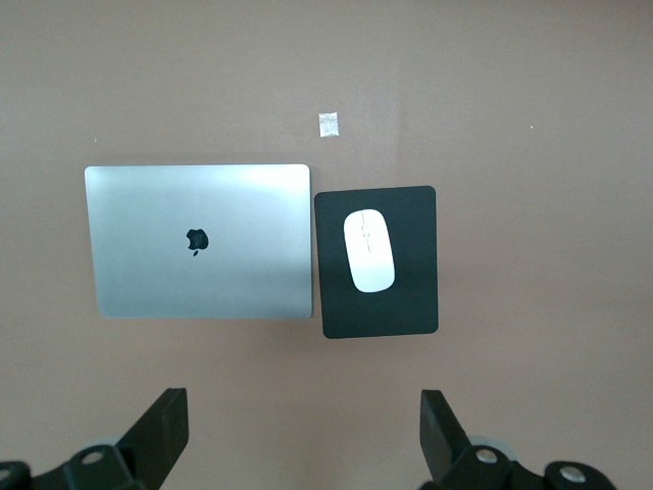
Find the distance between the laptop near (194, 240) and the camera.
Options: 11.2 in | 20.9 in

20.9 in

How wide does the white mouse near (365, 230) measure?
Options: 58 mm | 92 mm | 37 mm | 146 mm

58 mm

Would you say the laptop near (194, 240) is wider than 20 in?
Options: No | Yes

No

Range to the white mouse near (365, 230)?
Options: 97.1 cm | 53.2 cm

53.2 cm

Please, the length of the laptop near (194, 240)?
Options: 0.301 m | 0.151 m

0.301 m

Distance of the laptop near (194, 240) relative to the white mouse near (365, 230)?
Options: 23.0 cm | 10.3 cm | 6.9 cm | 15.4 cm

23.0 cm

